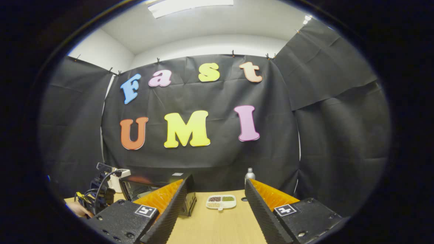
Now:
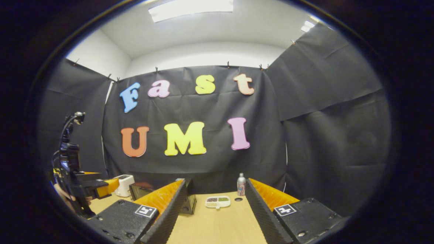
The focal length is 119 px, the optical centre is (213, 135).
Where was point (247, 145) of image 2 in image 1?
[256, 136]
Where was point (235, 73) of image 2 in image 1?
[241, 61]
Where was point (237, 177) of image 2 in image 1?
[245, 173]
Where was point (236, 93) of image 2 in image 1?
[243, 81]
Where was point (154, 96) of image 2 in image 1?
[155, 85]
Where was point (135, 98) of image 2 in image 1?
[135, 89]
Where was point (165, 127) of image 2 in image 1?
[166, 117]
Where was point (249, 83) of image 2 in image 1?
[256, 70]
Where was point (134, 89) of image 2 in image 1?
[135, 81]
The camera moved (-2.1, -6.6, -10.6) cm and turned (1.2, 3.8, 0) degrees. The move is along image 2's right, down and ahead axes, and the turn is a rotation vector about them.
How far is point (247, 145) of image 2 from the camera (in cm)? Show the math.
Same point in image 1: (256, 136)
Lens distortion: small
With the camera's turn undone = (256, 136) rotated by (-1.2, -3.8, 0) degrees = (247, 138)
Shift in y = 138 - 145 = -7 px, too small to triangulate
Depth ≈ 94.9 cm
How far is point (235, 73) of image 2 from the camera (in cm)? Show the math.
Same point in image 1: (241, 61)
Lens distortion: too large to triangulate
Depth ≈ 106.3 cm
